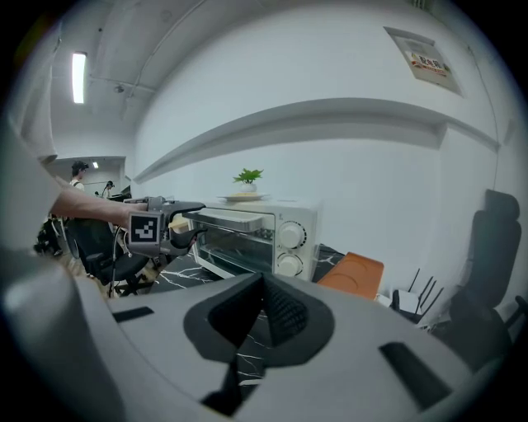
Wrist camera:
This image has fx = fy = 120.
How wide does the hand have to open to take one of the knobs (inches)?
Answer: 1.7 in.
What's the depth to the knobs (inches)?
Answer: 8.2 in.
